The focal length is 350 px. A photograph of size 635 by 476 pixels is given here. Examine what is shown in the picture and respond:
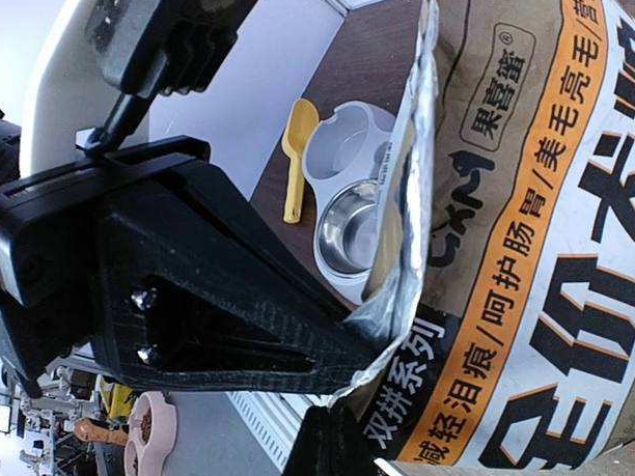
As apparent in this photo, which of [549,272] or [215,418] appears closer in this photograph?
[549,272]

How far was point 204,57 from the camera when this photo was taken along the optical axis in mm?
77

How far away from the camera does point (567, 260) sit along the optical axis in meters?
0.101

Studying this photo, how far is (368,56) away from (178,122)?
39.5 cm

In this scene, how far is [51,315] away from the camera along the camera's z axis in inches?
3.01

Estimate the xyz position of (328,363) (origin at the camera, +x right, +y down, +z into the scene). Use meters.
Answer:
(0.003, 0.032, 0.086)

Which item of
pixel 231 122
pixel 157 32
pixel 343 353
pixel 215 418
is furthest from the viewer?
pixel 231 122

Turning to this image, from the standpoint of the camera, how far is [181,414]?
0.652 metres

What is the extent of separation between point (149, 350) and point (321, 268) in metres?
0.330

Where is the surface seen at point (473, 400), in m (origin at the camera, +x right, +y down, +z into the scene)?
(0.050, 0.053, 0.097)

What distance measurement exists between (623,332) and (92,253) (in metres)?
0.168

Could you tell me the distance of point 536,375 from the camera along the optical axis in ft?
0.316

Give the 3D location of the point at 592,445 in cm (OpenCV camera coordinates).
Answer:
(9.8, 7.6, 8.4)

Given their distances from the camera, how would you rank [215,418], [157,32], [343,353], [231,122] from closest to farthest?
[157,32]
[343,353]
[215,418]
[231,122]

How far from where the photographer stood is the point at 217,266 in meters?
0.077

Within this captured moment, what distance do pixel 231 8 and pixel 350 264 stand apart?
14.09 inches

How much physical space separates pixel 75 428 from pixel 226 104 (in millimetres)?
872

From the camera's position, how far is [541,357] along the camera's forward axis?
98 mm

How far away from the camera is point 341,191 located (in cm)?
43.4

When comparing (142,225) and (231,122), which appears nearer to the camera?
(142,225)

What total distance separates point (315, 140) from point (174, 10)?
0.478 meters

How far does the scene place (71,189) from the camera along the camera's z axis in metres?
0.071

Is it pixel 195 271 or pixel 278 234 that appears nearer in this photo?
pixel 195 271
